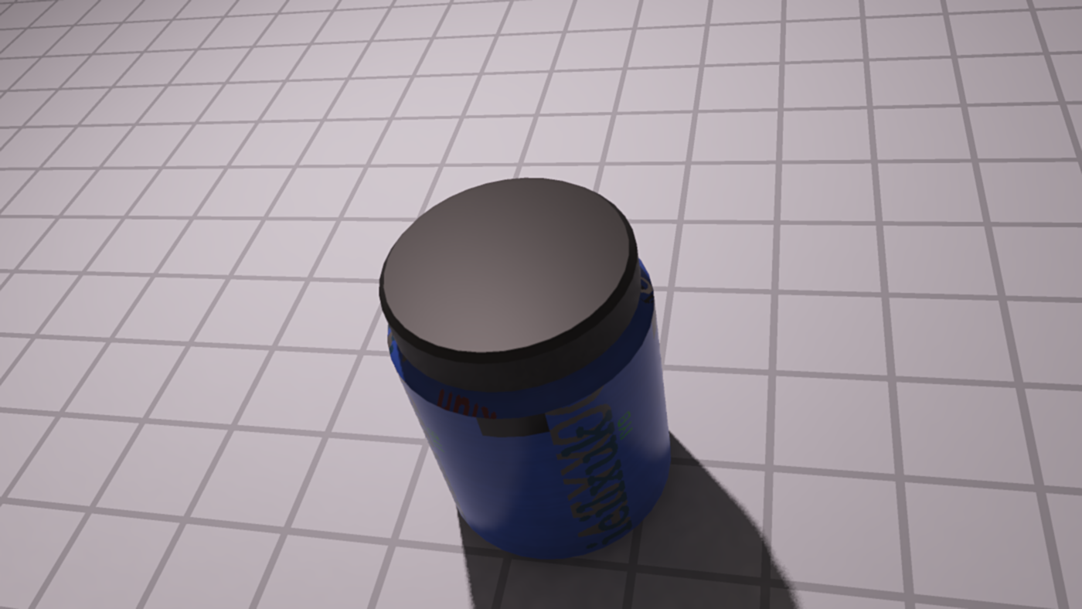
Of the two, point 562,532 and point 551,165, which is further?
point 551,165

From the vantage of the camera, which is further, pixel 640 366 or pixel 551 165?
pixel 551 165

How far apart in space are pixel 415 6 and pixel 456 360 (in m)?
0.399

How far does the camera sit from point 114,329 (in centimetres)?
39.0

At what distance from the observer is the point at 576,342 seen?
212mm

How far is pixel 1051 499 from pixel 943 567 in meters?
0.041

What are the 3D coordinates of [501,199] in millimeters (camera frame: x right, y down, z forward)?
(-11, -30, 249)

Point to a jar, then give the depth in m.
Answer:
(532, 362), 0.211 m

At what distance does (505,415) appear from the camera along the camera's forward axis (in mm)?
221

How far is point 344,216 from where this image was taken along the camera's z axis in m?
0.419

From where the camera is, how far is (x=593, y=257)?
0.227m

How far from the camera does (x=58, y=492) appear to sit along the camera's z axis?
33.2 cm

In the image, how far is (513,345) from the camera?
0.211m

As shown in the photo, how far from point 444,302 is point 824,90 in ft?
0.902

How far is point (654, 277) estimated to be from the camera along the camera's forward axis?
1.173 ft

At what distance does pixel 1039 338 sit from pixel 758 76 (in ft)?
0.638

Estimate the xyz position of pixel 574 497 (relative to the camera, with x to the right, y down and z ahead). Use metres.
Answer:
(0.009, 0.054, 0.250)
